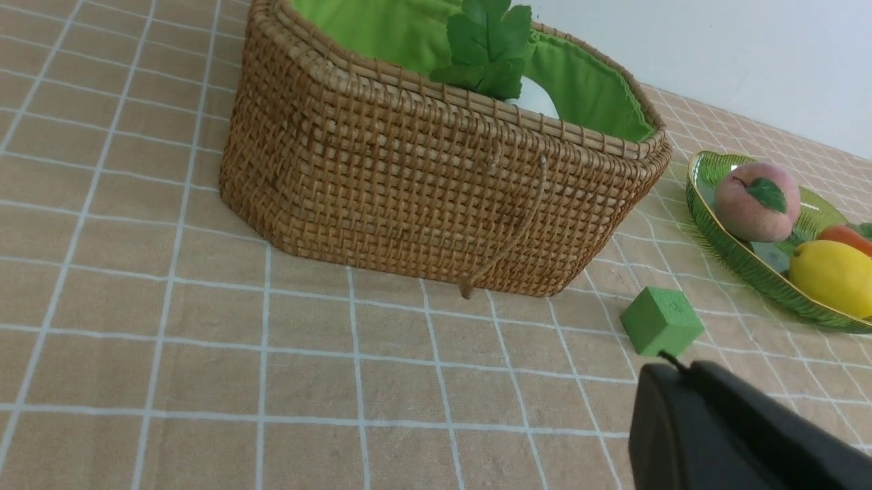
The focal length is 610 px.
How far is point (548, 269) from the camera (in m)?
0.38
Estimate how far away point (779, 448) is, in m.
0.09
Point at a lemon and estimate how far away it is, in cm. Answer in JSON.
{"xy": [831, 267], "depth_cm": 51.5}
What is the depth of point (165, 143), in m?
0.39
